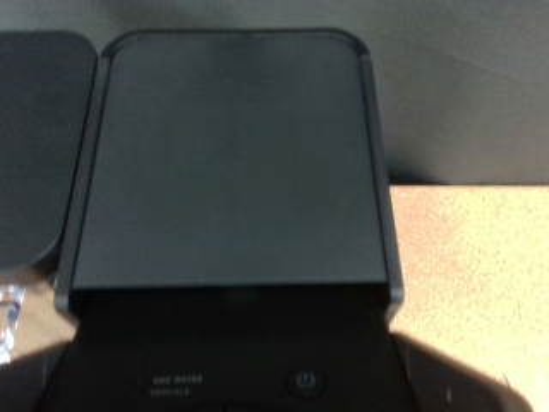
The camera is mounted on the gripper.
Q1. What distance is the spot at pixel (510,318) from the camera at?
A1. 0.49 m.

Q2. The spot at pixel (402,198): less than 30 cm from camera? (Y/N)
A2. N.

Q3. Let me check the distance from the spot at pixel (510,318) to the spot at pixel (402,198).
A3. 0.15 m.

